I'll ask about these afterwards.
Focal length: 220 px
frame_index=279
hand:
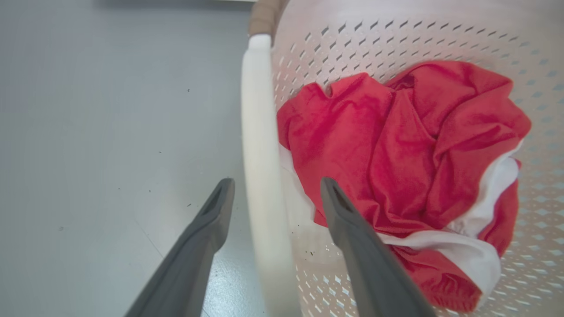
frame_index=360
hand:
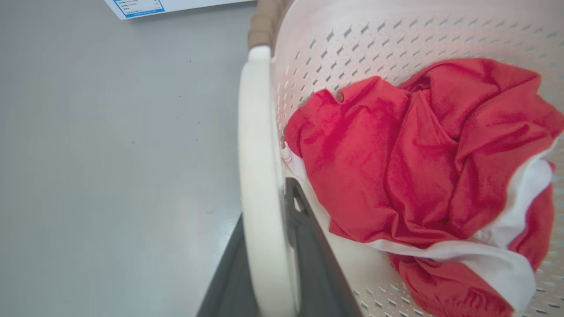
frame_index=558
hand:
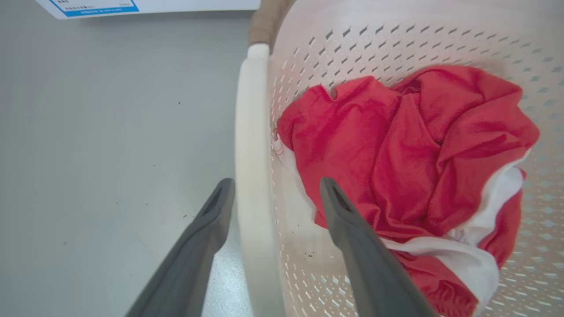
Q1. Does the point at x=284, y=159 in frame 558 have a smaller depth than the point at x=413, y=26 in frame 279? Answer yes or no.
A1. no

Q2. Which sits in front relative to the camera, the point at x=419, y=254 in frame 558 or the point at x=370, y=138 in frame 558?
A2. the point at x=419, y=254 in frame 558

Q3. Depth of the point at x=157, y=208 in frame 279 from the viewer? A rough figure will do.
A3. 216 mm

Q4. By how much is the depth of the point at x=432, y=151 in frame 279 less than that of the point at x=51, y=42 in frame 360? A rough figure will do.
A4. 57 mm

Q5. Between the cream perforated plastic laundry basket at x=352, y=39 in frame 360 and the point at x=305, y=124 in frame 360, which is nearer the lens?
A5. the cream perforated plastic laundry basket at x=352, y=39 in frame 360

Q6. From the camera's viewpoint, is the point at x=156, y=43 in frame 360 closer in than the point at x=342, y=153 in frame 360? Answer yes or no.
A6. no

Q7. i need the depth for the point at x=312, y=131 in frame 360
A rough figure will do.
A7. 206 mm

